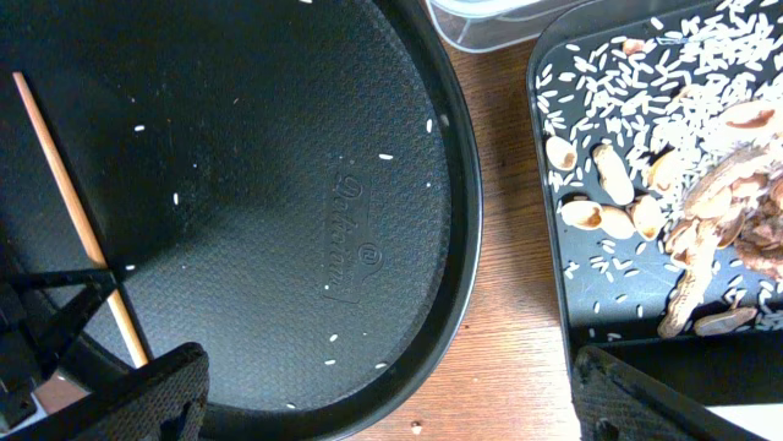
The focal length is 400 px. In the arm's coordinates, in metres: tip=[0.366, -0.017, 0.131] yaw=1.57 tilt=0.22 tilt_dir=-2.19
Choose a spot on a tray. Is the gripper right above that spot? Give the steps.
Tray: at (658, 357)
Spot straight below the gripper: (433, 212)
Gap right in the image ≈ 0.125 m
Gap up in the image ≈ -0.073 m
Image right, in the arm's axes = (cos(yaw), sin(yaw)) = (cos(1.57), sin(1.57)) = (0.001, 1.000)
Image up, in the arm's axes = (-sin(yaw), cos(yaw)) = (-1.000, 0.001)
Move = gap right * image right + gap up * image up = 0.125 * (0.001, 1.000) + (-0.073) * (-1.000, 0.001) = (0.073, 0.125) m
Target = tip + move = (0.366, -0.017) + (0.073, 0.125) = (0.439, 0.108) m
Length of the move = sqrt(0.073^2 + 0.125^2) = 0.145 m
Lined up (within 0.02 m)? 0.145 >= 0.02, so no
